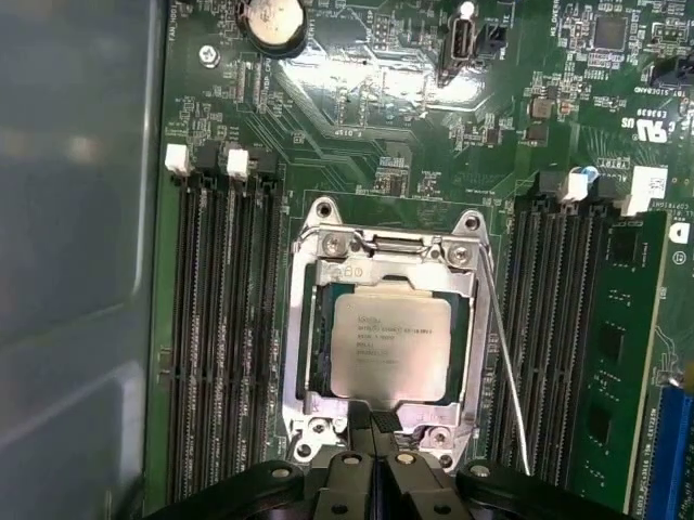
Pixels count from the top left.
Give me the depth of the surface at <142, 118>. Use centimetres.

Roughly 15.2 centimetres from the viewpoint.

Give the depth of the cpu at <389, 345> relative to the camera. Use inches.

The cpu at <389, 345> sits about 6.3 inches away.

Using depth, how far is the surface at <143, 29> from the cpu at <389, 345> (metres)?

approx 0.141 metres

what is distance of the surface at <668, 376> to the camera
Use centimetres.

Its depth is about 17.0 centimetres.

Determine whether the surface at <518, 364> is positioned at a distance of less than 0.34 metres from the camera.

yes

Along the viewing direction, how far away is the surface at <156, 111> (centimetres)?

Estimated at 15.9 centimetres.

